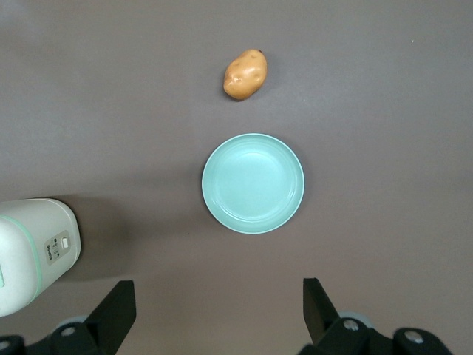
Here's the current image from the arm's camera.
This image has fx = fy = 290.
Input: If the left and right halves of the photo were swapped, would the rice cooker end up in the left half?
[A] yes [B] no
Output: B
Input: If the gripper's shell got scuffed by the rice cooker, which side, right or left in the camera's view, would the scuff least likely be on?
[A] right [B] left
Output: A
